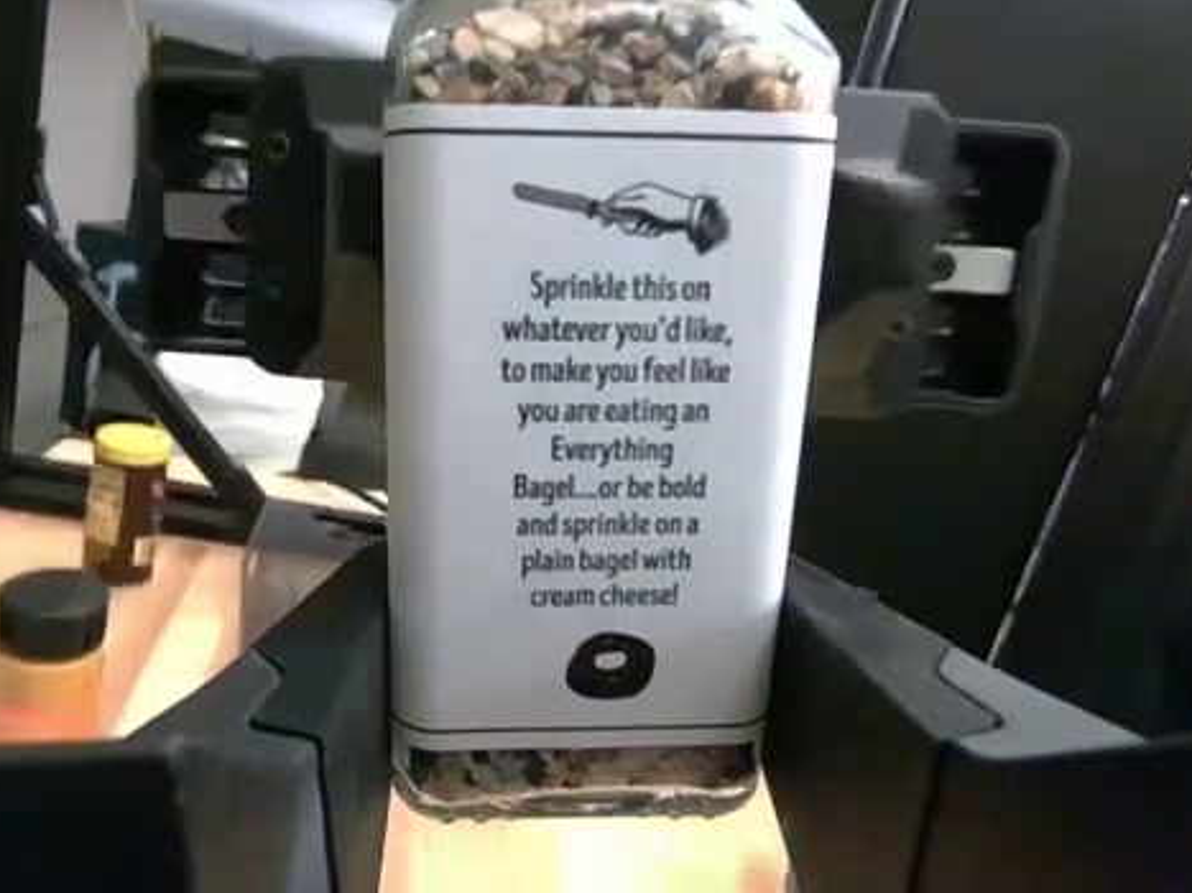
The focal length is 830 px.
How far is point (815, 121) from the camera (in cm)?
7.3
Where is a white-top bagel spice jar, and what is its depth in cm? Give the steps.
Location: (611, 123)
Edges: (391, 396), (805, 396)
Apparent span = 805 − 391 = 414 px
True span ≈ 3.9 cm
Depth = focal length × true span / apparent span = 830 × 3.9 / 414 = 7.8 cm
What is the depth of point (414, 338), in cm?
7.6
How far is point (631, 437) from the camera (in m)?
0.078
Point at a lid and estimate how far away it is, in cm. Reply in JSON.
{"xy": [49, 600], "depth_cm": 34.7}
